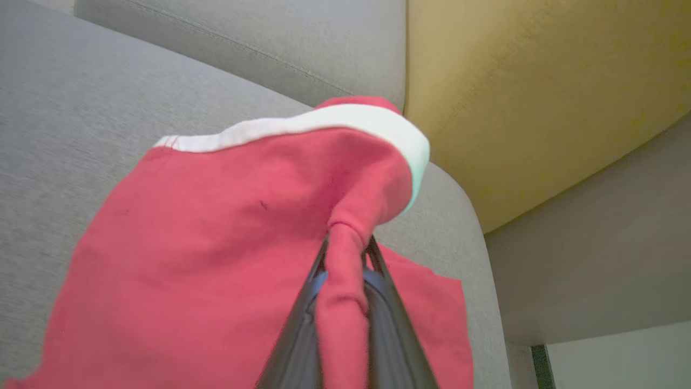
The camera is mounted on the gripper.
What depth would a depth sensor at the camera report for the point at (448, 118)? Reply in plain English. It's about 0.415 metres away.
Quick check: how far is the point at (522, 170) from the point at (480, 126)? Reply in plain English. I get 0.119 metres.
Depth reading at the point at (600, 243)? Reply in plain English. Maybe 0.419 metres.
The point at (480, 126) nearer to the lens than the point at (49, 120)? no
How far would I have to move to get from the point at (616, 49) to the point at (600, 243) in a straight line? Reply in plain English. Roughly 0.289 metres in a straight line.
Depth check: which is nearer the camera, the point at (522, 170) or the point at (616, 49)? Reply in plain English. Should be the point at (616, 49).
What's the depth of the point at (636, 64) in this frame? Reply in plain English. Close to 0.294 metres.
